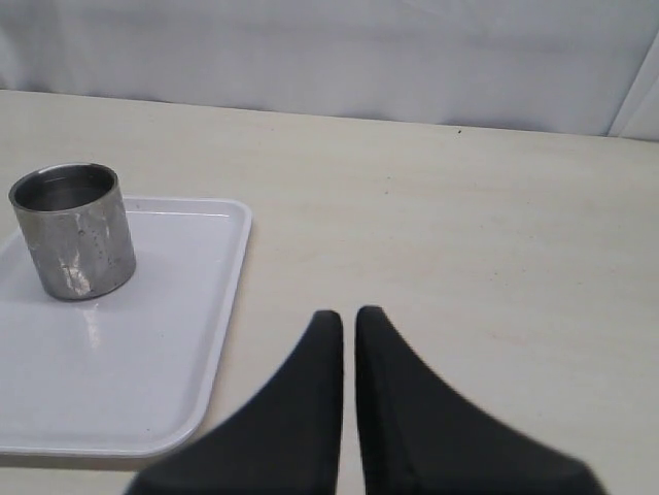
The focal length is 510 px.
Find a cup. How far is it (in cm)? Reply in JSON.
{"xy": [75, 230], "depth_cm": 36.0}
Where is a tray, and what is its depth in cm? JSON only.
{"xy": [125, 361], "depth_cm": 34.3}
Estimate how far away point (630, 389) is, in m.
0.345
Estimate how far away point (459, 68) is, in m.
0.685
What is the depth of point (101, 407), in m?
0.313
